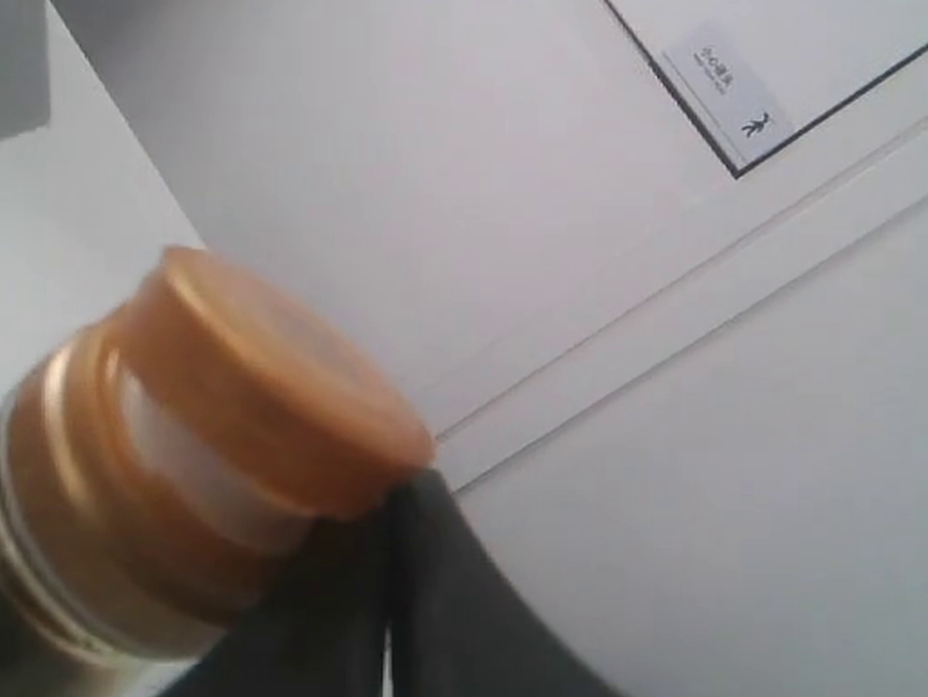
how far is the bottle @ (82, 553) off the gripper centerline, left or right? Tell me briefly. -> The left/right gap between the gripper fingers and the bottle @ (82, 553) measures 4cm to the left.
